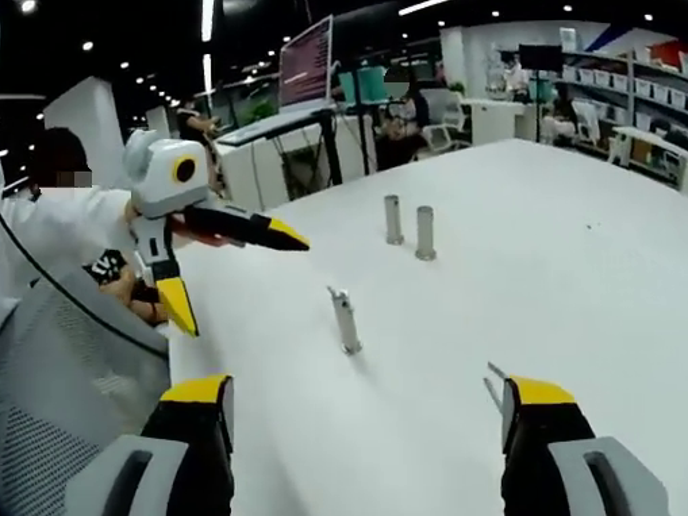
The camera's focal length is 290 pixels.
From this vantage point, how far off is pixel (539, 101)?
100.3 inches
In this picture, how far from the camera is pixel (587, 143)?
105.9 inches
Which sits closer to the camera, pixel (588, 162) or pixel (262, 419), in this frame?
Pixel (262, 419)
